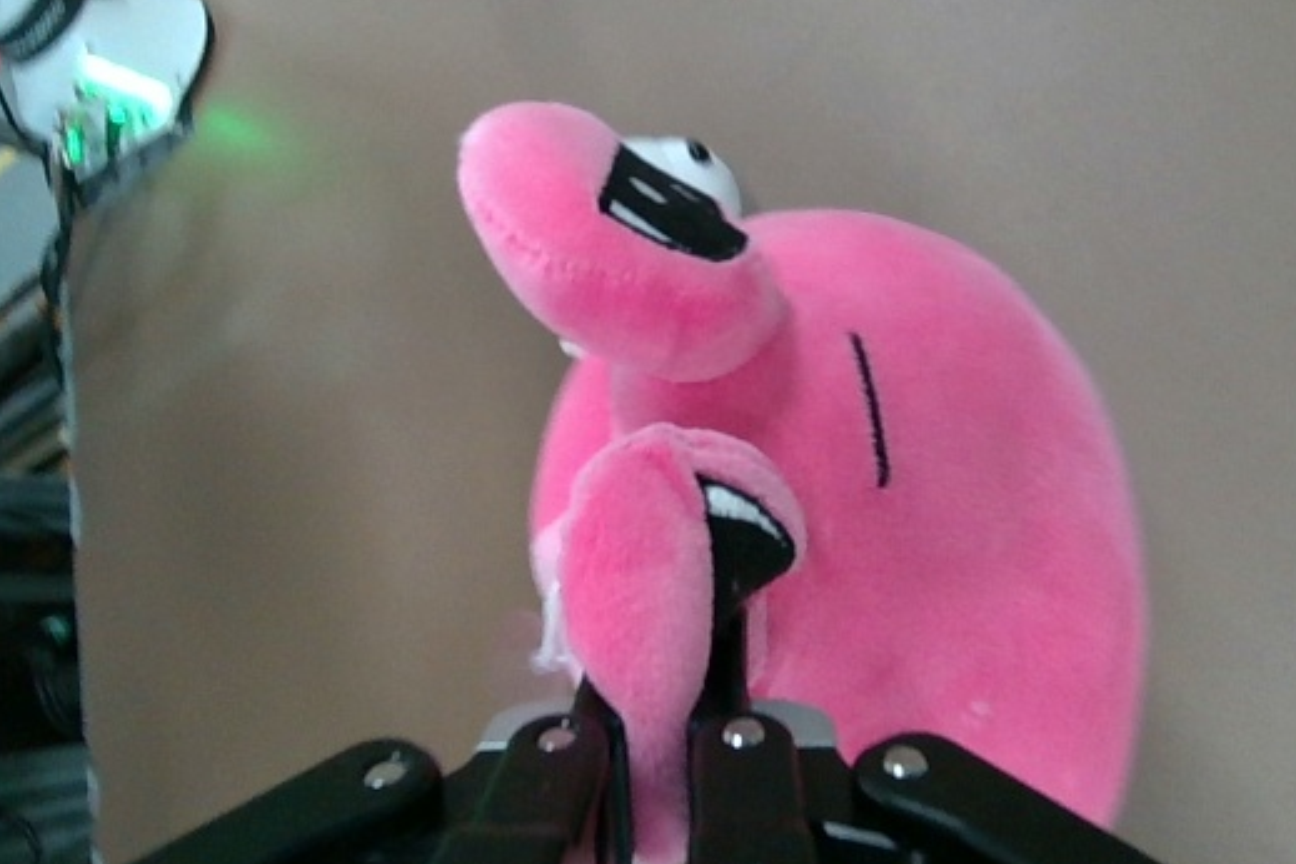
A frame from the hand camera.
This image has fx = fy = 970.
Tap the ear on its side nearest the pink toy. Does it scoot right or left as the camera sees it?
Answer: Left
To move the view from the pink toy over to the ear, should the camera pan right or left?
Answer: Left
